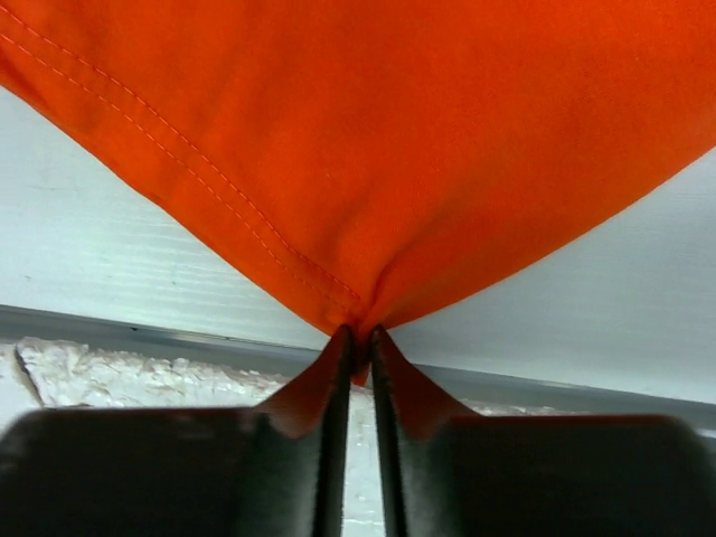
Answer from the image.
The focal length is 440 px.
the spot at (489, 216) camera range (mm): 117
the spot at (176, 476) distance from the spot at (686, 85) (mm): 120
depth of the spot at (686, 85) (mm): 96
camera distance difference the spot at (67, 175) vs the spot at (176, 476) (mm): 101
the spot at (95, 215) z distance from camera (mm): 139
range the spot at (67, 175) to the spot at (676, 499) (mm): 158
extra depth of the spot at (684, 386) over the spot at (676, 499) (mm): 114
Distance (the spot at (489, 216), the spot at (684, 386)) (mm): 93
